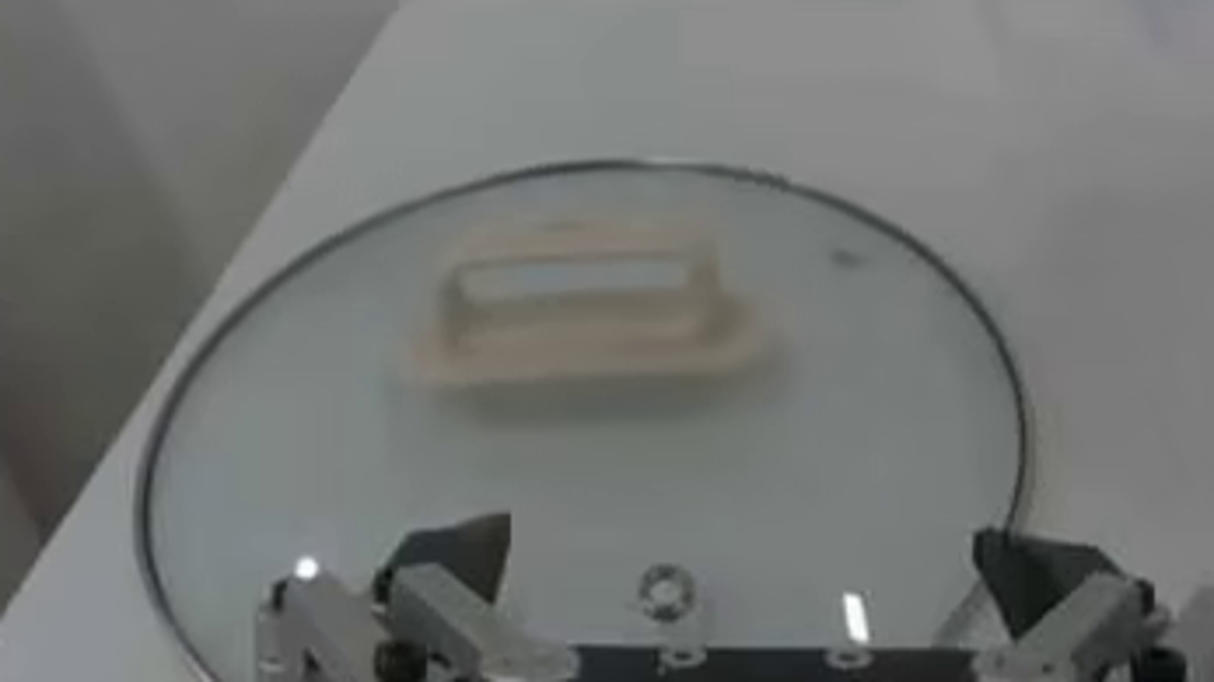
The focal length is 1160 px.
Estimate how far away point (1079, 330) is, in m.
0.40
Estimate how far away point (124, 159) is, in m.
0.74
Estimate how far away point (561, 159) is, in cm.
50.1
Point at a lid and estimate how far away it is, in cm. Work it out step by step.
Location: (652, 358)
Endpoints: (148, 457), (1019, 381)
Size in pixels = √((1019 − 148)² + (457 − 381)²) = 874 px
True size ≈ 27.9 cm
Depth = focal length × true size / size in pixels = 1160 × 27.9 / 874 = 37.0 cm
